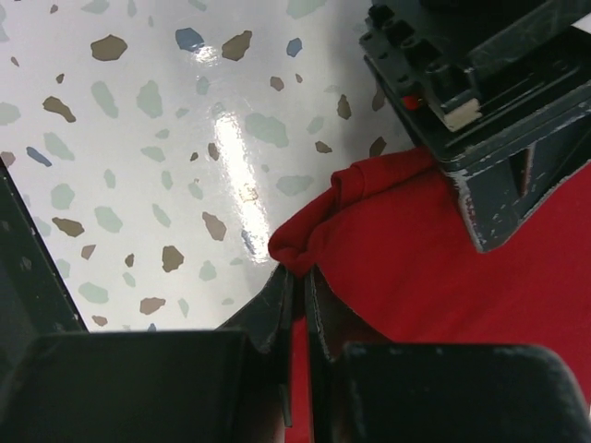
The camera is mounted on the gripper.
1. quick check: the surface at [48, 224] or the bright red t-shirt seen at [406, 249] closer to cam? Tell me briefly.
The bright red t-shirt seen at [406, 249].
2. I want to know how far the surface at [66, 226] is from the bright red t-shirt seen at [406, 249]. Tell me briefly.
Roughly 8.4 inches in a straight line.
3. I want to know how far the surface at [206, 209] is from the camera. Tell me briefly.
Depth: 9.0 inches.
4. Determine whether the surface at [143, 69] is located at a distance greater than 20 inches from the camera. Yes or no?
no
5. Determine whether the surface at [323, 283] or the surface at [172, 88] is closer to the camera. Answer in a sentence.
It looks like the surface at [323, 283] is nearer.
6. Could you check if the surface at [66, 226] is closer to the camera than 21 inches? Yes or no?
yes
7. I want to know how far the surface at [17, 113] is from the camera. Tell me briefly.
Maybe 8.3 inches.
